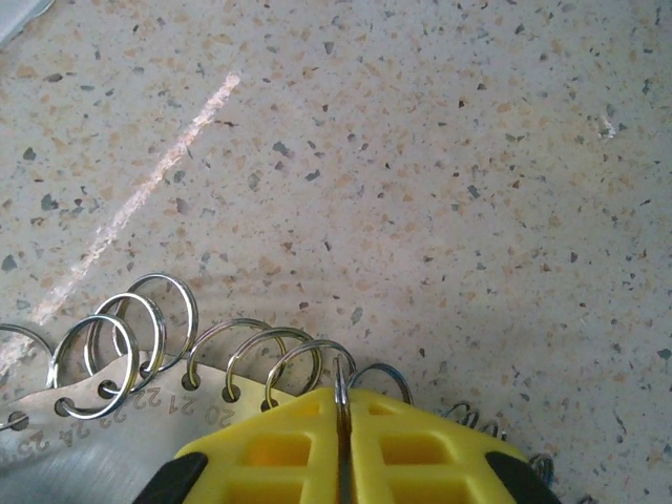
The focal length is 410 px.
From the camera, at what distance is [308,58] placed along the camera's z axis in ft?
0.364

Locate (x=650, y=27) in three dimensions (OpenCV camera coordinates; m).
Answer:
(0.098, -0.072, 0.128)

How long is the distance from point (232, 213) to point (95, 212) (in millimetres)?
33

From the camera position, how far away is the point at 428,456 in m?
0.071

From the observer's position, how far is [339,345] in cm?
10.4

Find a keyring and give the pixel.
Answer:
[133,377]

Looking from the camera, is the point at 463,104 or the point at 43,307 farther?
the point at 463,104

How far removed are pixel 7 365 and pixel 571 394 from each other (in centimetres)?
14.3

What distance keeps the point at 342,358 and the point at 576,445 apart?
70 millimetres

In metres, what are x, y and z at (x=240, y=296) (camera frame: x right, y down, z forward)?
(-0.024, 0.010, 0.103)

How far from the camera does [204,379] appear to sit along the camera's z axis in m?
0.100

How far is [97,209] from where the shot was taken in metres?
0.100

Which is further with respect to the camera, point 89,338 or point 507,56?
point 507,56

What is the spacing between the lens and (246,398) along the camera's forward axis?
0.330 ft

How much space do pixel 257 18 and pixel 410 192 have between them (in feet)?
0.205

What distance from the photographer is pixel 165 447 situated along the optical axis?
97mm

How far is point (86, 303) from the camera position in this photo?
98 mm
